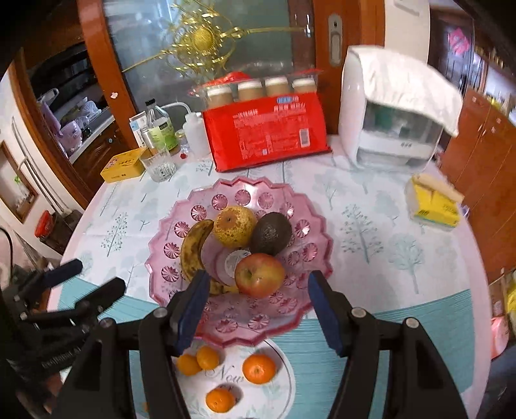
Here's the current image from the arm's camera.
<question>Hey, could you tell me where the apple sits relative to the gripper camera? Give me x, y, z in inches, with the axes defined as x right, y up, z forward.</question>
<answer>(0.1, -2.7, 9.6)</answer>
